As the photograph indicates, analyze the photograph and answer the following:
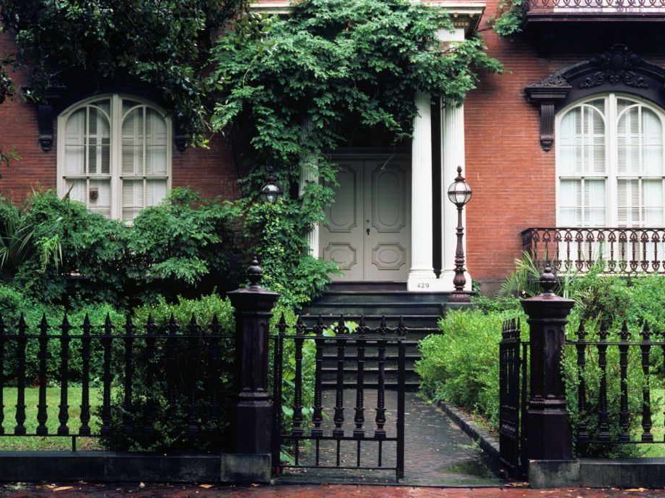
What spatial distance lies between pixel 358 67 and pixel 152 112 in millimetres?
4330

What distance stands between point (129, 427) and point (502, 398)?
3.02 meters

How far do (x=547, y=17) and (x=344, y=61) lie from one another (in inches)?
155

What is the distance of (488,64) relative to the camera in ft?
49.3

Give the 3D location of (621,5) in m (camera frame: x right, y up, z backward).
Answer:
(5.43, 4.59, -15.12)

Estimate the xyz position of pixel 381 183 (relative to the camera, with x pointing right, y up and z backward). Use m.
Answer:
(1.01, 1.35, -16.51)

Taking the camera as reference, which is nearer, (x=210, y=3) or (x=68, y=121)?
(x=210, y=3)

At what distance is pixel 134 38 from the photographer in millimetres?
8571

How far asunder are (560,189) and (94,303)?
8.90 metres

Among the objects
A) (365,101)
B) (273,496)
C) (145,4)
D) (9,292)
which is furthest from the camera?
(365,101)

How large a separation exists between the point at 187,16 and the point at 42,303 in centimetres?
664

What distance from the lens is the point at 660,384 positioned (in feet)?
21.2

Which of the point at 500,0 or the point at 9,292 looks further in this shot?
the point at 500,0

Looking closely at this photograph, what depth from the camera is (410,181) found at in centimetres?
1633

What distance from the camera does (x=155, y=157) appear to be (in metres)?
15.8

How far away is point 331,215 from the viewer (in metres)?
16.5

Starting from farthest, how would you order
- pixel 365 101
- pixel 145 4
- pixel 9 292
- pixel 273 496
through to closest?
pixel 365 101 > pixel 9 292 > pixel 145 4 > pixel 273 496

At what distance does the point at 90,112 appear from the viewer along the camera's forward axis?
51.7 feet

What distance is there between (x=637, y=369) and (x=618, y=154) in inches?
401

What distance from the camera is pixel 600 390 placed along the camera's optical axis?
6.16m

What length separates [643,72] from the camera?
15465 mm

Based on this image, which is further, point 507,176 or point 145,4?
point 507,176

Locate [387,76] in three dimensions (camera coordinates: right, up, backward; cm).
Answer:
(101, 315, -1472)
